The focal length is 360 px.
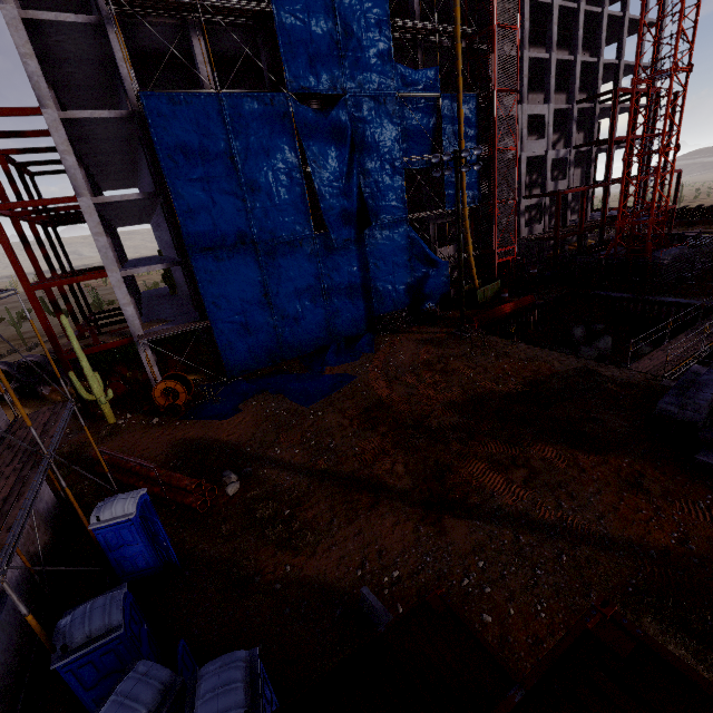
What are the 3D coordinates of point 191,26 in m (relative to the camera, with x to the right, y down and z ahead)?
(-9.03, -18.02, 19.45)

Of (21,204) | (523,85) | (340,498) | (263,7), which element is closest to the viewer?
(340,498)

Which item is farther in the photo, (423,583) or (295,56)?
(295,56)

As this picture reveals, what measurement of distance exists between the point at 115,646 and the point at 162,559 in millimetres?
3876

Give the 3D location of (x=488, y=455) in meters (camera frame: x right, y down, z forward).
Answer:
(4.96, 3.70, 13.38)

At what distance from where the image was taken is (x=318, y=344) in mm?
26281

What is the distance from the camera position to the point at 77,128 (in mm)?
19875

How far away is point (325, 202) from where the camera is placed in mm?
23578

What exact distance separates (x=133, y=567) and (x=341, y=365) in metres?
14.9

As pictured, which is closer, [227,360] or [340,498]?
[340,498]

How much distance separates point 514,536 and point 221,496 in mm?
9967

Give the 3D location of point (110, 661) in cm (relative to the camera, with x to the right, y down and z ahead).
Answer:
(-476, 591, 691)

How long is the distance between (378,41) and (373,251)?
12960 mm

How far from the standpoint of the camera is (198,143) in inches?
767

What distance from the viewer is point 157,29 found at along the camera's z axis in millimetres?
19156

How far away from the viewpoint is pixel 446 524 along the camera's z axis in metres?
10.6

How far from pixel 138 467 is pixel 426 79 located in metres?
29.8

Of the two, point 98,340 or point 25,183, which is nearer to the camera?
point 98,340

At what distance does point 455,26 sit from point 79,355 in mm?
32214

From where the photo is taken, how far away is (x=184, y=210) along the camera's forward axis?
1992 cm

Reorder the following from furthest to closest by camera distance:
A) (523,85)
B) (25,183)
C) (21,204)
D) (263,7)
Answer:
1. (523,85)
2. (25,183)
3. (263,7)
4. (21,204)

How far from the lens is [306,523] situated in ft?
37.5

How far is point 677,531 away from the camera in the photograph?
9.31 metres
